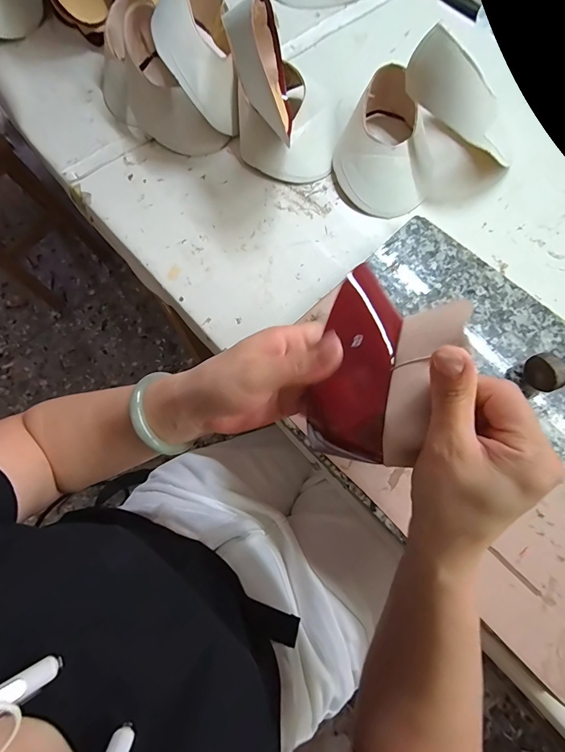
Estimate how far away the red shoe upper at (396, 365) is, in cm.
22.9
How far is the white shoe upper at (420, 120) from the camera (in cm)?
40.3
